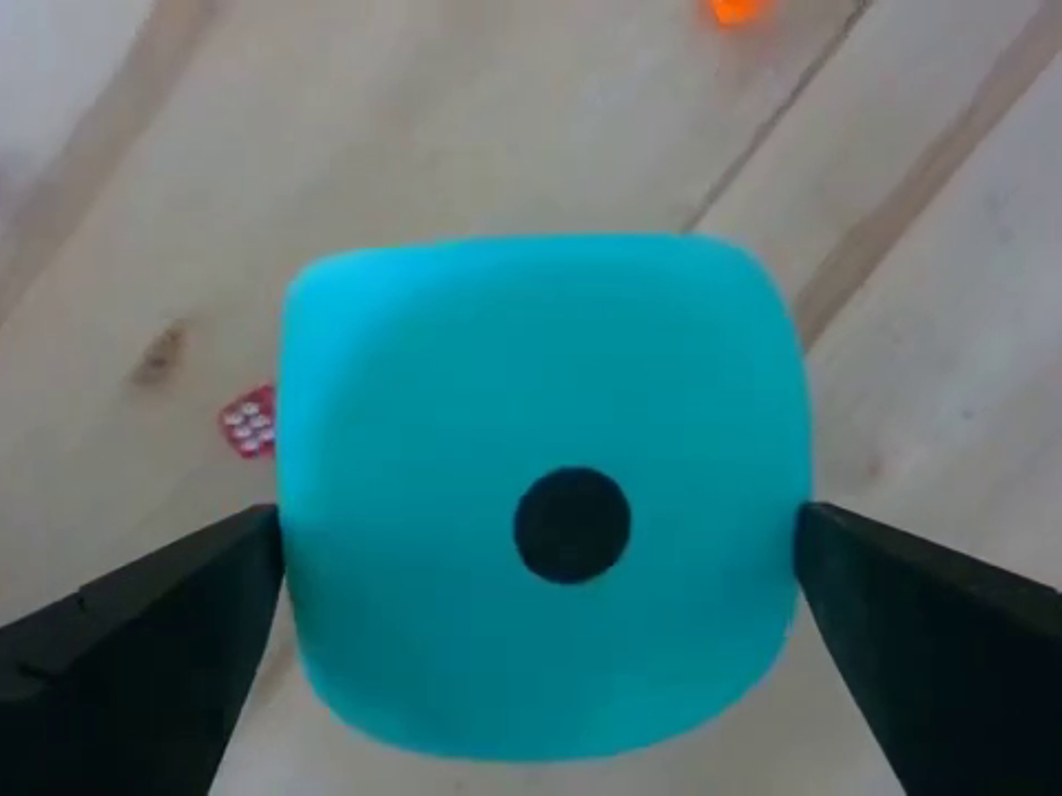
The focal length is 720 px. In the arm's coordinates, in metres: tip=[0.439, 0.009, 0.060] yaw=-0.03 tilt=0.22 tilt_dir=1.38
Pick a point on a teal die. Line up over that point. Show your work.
Teal die: pixel (543, 416)
Where the gripper would land: (543, 529)
Error right in the image: about -0.001 m
Error up in the image: about 0.018 m
Image right, in the arm's axes = (cos(yaw), sin(yaw)) = (cos(-0.03), sin(-0.03)) = (1.000, -0.030)
Image up, in the arm's axes = (-sin(yaw), cos(yaw)) = (0.030, 1.000)
Move = error right * image right + error up * image up = -0.001 * (1.000, -0.030) + 0.018 * (0.030, 1.000) = (0.000, 0.018) m
Goal = tip + move = (0.439, 0.009) + (0.000, 0.018) = (0.439, 0.027) m
Distance to move = sqrt(0.000^2 + 0.018^2) = 0.018 m
Already lined up (within 0.02 m)? 0.018 < 0.02, so yes
